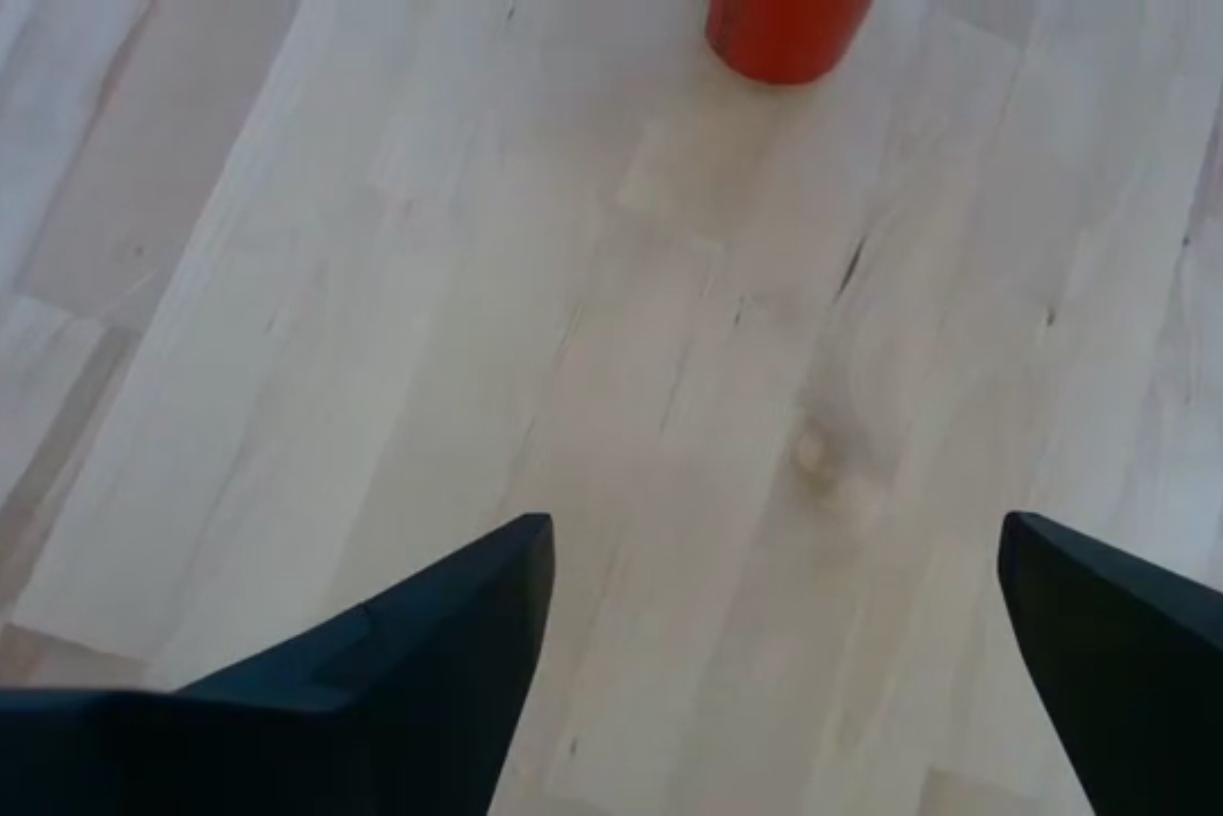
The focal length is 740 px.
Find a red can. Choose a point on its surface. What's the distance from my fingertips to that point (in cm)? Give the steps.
Where the fingertips would meet: at (769, 543), depth ≈ 11.0 cm
Red can: at (777, 37), depth ≈ 27.3 cm
Ahead = object depth - fingertip depth = 27.3 - 11.0 = 16.3 cm
Right of the fingertips ≈ 1.8 cm
Down from the fingertips ≈ -16.1 cm
Straight-line distance = √(ahead² + right² + down²) = √(16.3² + 1.8² + (-16.1)²) = 23.0 cm
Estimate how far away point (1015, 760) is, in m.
0.288
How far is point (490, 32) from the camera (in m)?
0.289
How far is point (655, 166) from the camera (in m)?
0.292
